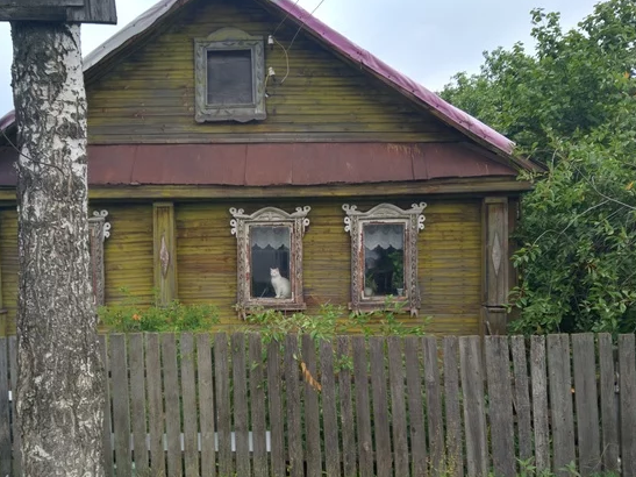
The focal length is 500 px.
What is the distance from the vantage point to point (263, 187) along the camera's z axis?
21.8ft

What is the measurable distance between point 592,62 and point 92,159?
7.62 m

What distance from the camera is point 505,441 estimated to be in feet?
13.3

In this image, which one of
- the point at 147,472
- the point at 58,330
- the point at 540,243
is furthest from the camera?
the point at 540,243

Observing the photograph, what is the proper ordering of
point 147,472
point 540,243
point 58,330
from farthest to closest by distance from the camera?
1. point 540,243
2. point 147,472
3. point 58,330

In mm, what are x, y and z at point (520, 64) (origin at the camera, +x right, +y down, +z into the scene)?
(3761, -3233, 9730)

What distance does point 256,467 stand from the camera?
13.2 ft

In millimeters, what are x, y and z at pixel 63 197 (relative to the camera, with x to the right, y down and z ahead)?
(-1798, -292, 3475)

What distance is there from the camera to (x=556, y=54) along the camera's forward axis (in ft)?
30.2

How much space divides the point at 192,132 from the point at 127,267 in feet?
6.91

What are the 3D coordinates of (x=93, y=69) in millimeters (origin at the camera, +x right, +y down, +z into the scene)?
(-3029, -2279, 6733)

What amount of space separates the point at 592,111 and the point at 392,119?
142 inches

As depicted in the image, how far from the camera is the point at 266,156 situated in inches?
271

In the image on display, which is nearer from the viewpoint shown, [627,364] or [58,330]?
[58,330]

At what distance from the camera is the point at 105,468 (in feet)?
13.0

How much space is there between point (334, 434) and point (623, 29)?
9.07 m

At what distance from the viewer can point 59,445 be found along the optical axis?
131 inches

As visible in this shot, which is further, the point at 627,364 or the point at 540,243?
the point at 540,243

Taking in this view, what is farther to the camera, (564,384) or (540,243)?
(540,243)

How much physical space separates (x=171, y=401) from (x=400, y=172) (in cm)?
418

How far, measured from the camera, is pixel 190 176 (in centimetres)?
663

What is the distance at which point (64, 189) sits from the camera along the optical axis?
11.4 feet

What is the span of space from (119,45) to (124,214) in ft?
7.28
